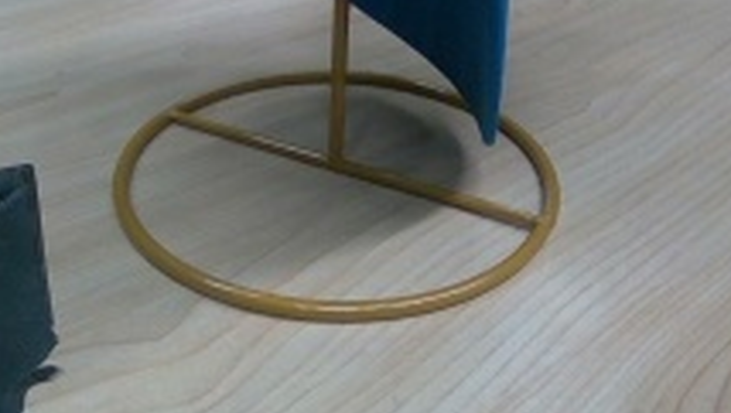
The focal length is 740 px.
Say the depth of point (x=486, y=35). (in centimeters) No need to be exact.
22
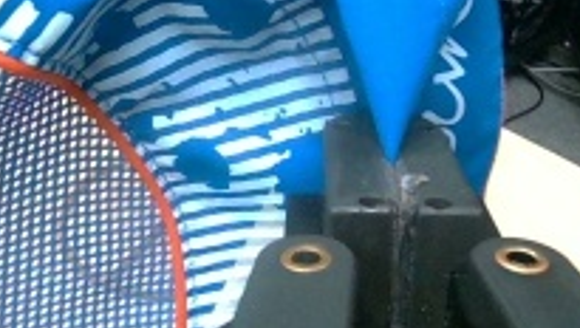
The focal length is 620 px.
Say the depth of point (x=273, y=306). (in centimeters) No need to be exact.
7
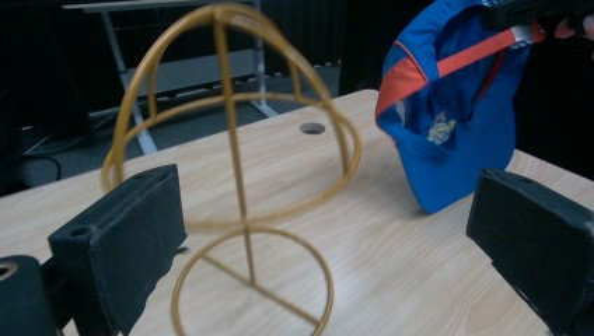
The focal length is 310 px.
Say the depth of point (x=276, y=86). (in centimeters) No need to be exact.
234
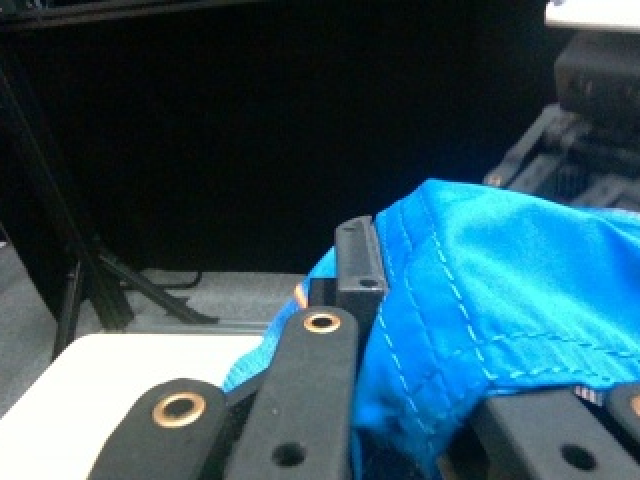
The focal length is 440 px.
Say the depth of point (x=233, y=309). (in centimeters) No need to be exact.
156
